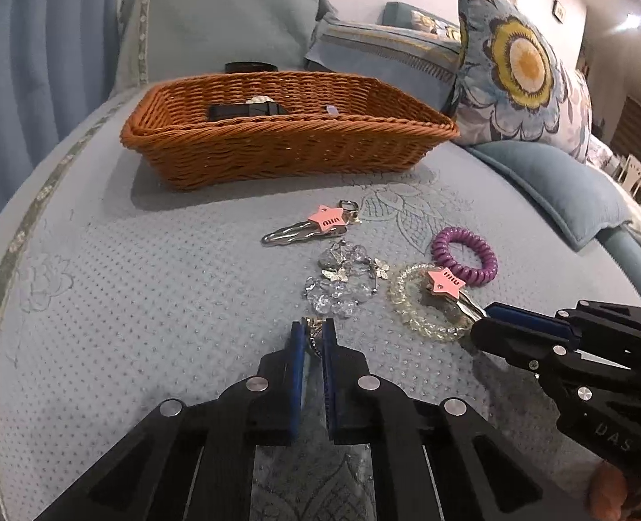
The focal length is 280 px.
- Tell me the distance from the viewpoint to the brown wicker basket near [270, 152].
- ~18.9 centimeters
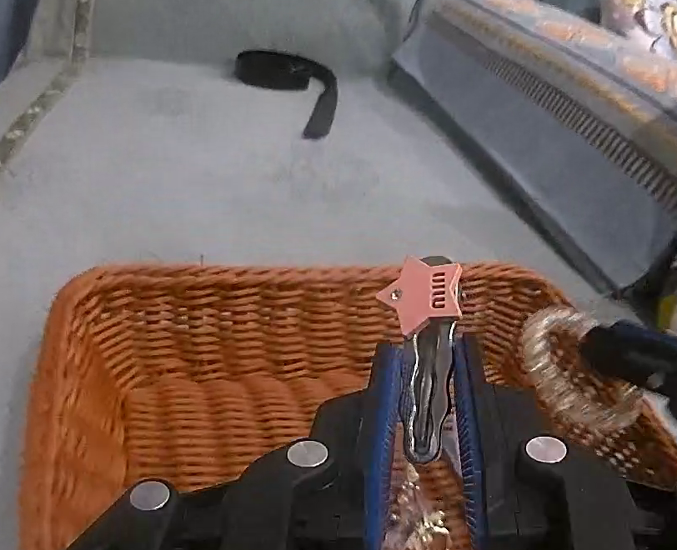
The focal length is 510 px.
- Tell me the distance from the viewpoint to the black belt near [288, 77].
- ~83.7 centimeters
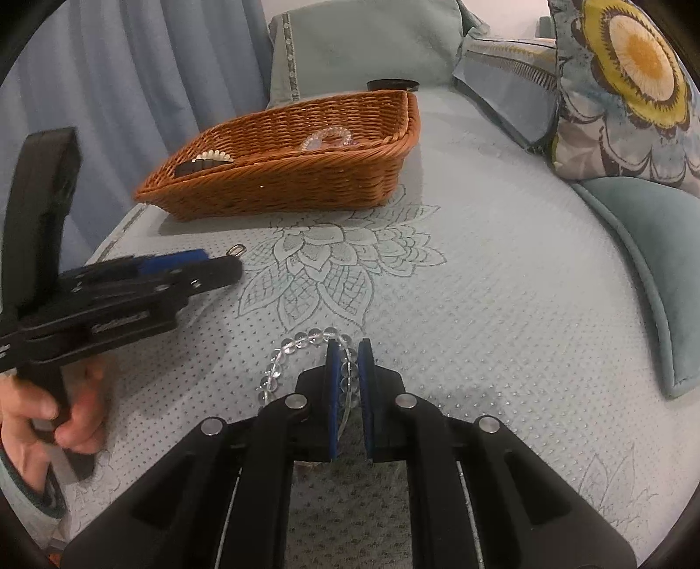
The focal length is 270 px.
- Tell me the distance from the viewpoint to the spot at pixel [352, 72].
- ~79.6 centimeters
